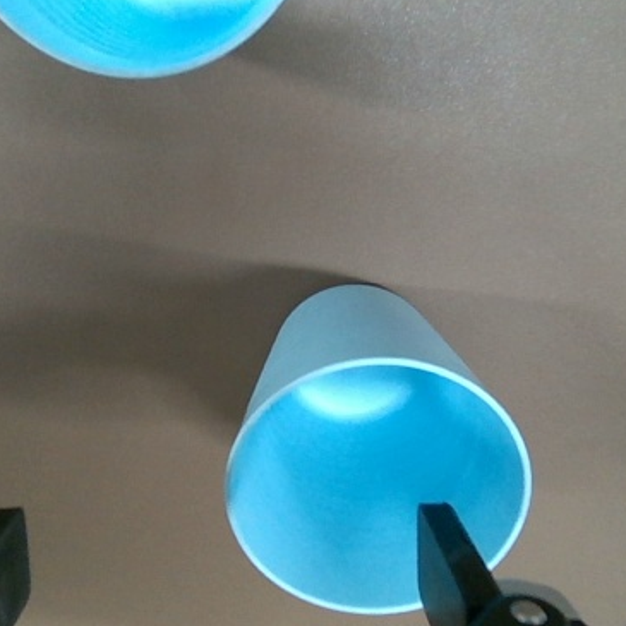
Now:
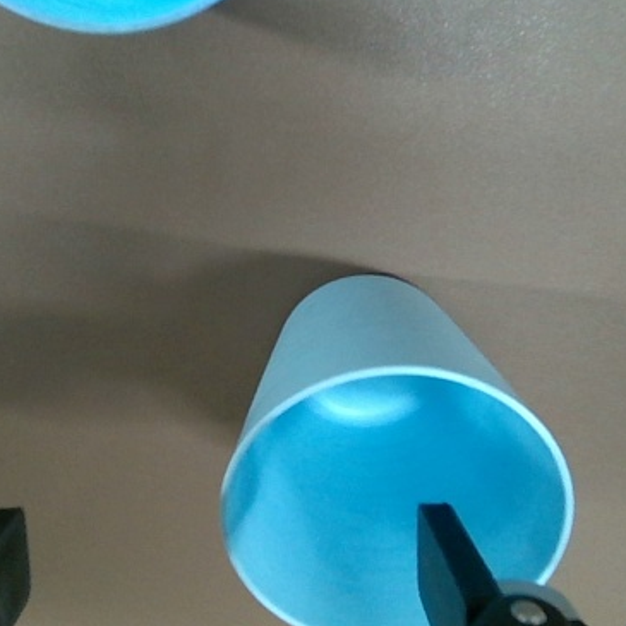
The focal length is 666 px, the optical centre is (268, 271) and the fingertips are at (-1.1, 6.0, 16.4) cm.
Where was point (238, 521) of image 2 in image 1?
[240, 500]
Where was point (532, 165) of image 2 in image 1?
[500, 187]
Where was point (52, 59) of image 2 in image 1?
[74, 91]
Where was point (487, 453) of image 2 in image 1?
[459, 440]
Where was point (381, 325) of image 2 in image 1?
[368, 328]
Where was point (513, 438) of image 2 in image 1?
[485, 427]
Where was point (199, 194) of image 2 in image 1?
[203, 211]
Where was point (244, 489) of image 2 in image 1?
[245, 470]
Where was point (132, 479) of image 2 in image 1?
[137, 471]
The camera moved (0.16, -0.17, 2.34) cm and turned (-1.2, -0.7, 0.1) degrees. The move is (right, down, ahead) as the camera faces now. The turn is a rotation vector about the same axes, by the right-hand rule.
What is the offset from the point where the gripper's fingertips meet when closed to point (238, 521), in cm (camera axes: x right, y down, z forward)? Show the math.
Same point in image 1: (240, 500)
Lens distortion: small
Corrected for the turn = (240, 500) rotated by (1.2, 0.7, -0.1) degrees = (249, 484)
Parallax in y = 484 - 521 = -37 px
Pixels from centre = 484 - 271 = 213 px
Depth = (focal length * move down - pixels from centre * move ahead) / parallax = (666 * (-0.17) - 213 * 2.34) / (-37) = (-113.22 - 498.42) / (-37) = -611.64 / (-37) = 16.5 cm
Right of the camera = (x - centre x) * depth / focal length = (238 - 268) * 16.5 / 666 = -0.7 cm
Down from the camera = (y - centre y) * depth / focal length = (521 - 271) * 16.5 / 666 = 6.2 cm
Offset = (right, down, depth) - fingertips = (-0.7, 6.2, 16.5) - (-1.1, 6.0, 16.4) = (0.4, 0.2, 0.1) cm
Between the fingers? yes
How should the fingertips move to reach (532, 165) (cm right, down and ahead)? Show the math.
Same point in image 1: (500, 187)
Lens distortion: small
Corrected for the turn = (500, 187) rotated by (1.2, 0.7, -0.1) degrees = (510, 172)
Parallax in x = 510 - 532 = -22 px
Pixels from centre = 510 - 268 = 242 px
Depth = (focal length * move right - pixels from centre * move ahead) / parallax = (666 * 0.16 - 242 * 2.34) / (-22) = (106.56 - 566.28) / (-22) = -459.72 / (-22) = 20.9 cm
Right of the camera = (x - centre x) * depth / focal length = (532 - 268) * 20.9 / 666 = 8.3 cm
Down from the camera = (y - centre y) * depth / focal length = (165 - 271) * 20.9 / 666 = -3.3 cm
Offset = (right, down, depth) - fingertips = (8.3, -3.3, 20.9) - (-1.1, 6.0, 16.4) = (9.4, -9.3, 4.5) cm
Between the fingers? no
